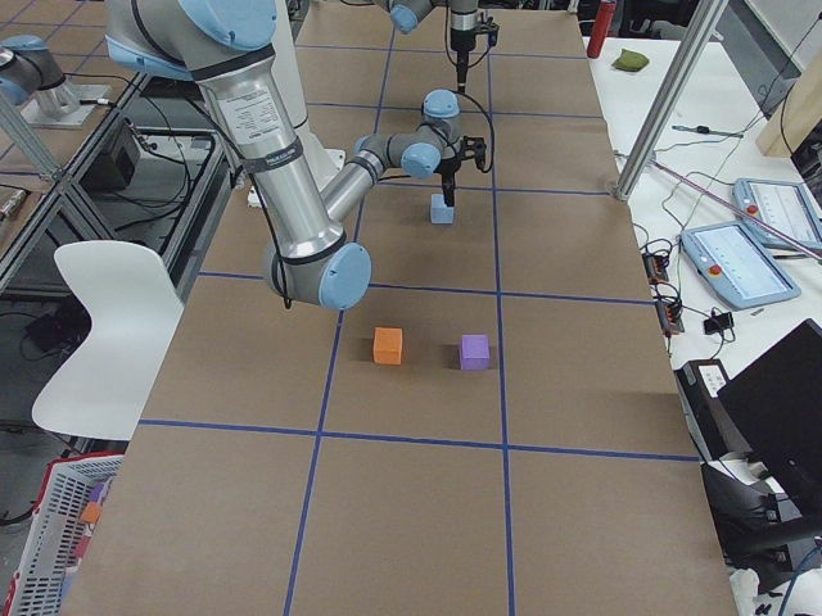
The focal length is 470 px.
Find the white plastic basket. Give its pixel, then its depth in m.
(49, 558), 1.505 m
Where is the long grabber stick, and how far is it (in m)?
(668, 171), 1.660 m
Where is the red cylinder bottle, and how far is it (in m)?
(604, 19), 1.970 m
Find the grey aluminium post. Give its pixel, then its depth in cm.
(674, 90), 113.7 cm
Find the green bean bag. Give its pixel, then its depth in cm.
(628, 59), 203.8 cm
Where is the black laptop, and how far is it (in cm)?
(773, 404), 87.5 cm
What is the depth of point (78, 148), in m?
1.613
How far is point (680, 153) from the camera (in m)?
1.729
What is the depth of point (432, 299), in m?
1.222
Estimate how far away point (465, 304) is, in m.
1.215
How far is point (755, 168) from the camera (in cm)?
168.3
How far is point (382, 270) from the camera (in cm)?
127.3
